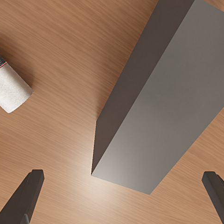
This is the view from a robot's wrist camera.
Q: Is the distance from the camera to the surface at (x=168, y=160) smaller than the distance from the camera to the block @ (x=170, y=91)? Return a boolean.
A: False
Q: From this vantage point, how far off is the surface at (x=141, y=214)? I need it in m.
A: 0.335 m or so.
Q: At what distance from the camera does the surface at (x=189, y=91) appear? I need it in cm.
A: Somewhere near 13.9 cm.
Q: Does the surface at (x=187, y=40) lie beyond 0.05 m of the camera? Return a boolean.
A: True
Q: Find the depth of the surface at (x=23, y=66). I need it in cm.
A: Depth: 21.3 cm.
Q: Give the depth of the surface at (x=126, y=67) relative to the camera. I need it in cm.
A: About 20.5 cm from the camera.
